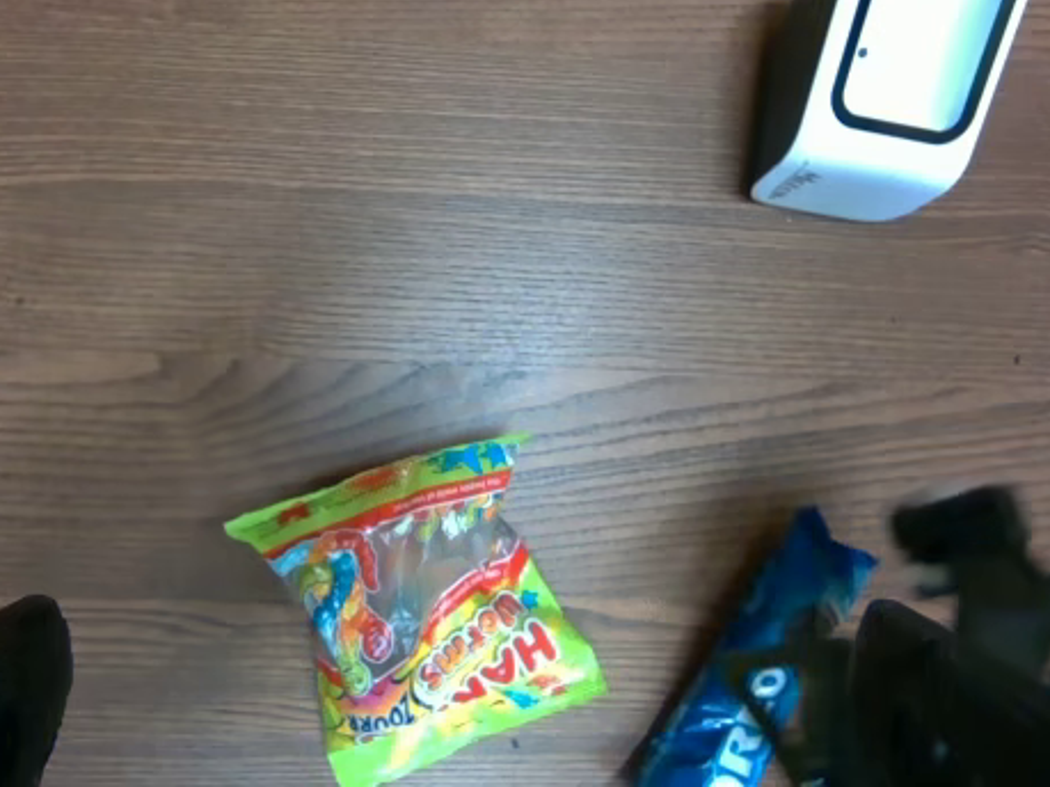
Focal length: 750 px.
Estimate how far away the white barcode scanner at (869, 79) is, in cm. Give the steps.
Real span ≈ 10.7 cm
Opposite edges: (768, 61), (988, 101)
Apparent span = √((988 - 768)² + (101 - 61)²) = 224 px
Distance = focal length × real span / apparent span = 750 × 10.7 / 224 = 35.8 cm
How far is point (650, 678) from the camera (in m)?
0.397
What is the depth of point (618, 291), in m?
0.402
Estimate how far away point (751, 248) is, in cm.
41.1
